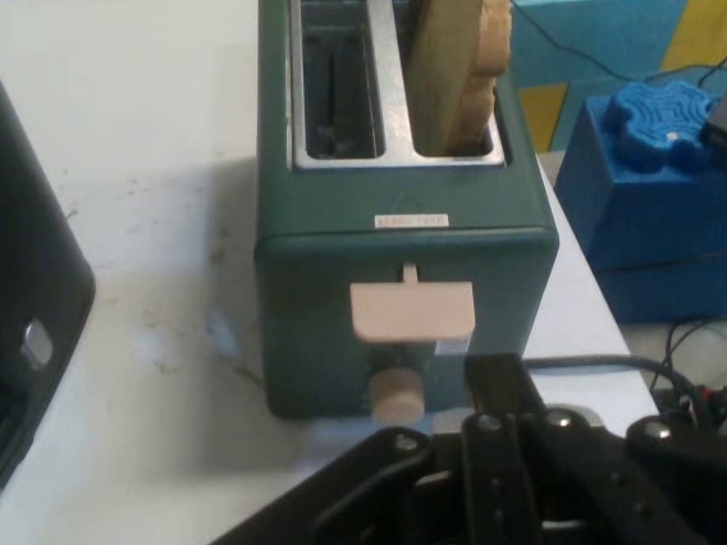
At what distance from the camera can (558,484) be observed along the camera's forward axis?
12.5 centimetres

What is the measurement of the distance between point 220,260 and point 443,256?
21.8cm

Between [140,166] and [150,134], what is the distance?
32mm

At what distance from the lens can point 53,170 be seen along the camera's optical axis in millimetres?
537

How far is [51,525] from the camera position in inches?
15.42

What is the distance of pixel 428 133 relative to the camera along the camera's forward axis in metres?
0.389

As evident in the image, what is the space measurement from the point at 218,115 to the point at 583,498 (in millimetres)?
506

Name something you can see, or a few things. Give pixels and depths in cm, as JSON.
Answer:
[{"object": "toaster", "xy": [393, 257], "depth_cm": 31.6}, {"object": "bread slice", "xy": [457, 51], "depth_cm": 35.2}, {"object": "round knob", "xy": [396, 397], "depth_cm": 38.8}]

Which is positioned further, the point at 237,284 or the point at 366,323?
the point at 237,284

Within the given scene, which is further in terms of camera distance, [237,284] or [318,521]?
[237,284]

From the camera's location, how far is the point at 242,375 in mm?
448

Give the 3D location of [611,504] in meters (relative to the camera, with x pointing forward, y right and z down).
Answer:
(0.109, 0.034, 0.032)

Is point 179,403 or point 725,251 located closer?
point 179,403

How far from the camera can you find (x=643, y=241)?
3.254ft

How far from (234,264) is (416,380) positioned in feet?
0.531

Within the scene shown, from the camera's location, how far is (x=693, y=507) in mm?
134

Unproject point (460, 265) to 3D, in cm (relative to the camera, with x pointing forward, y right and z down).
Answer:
(32.4, 4.0, -0.3)

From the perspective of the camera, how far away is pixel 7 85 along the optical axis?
587 mm
